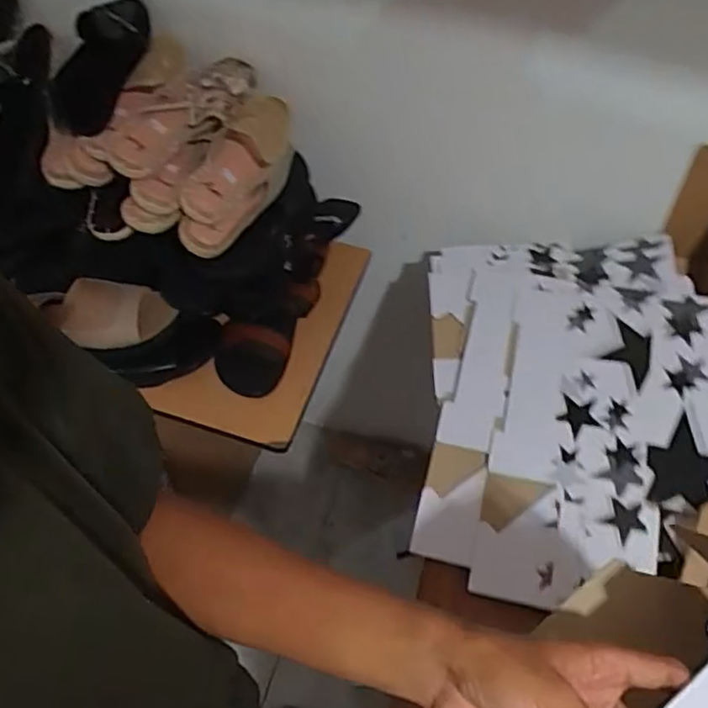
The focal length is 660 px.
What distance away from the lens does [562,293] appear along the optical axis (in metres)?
0.945

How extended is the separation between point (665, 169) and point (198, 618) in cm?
98.0

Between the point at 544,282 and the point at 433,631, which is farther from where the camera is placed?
the point at 544,282

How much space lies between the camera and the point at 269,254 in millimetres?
940

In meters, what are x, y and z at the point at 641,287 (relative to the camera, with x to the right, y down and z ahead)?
(0.408, -0.095, 0.935)

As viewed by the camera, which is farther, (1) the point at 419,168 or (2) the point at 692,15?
(1) the point at 419,168

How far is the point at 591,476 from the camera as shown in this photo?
80.7 centimetres

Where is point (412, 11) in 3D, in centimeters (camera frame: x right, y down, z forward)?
(7.4, -43.3, 83.3)

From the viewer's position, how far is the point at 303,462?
1.775 m

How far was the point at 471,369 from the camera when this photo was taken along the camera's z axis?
35.79 inches

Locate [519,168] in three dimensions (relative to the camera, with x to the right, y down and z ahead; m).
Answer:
(0.286, -0.321, 1.139)

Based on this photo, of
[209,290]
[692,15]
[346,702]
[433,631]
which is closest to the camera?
[433,631]

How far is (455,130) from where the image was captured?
1.110 metres

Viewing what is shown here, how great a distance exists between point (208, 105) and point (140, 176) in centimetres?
14.6

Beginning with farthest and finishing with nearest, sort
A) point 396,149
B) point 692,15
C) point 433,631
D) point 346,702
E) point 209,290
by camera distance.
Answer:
point 346,702, point 396,149, point 209,290, point 692,15, point 433,631

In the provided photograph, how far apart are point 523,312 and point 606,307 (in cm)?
11.4

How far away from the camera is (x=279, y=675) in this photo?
1366 millimetres

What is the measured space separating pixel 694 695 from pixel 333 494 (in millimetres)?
1410

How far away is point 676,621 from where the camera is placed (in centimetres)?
46.5

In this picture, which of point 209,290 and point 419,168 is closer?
point 209,290

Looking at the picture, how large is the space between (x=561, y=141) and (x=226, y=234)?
0.568m

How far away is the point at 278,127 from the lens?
2.971ft

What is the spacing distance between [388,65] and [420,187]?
1.076 ft
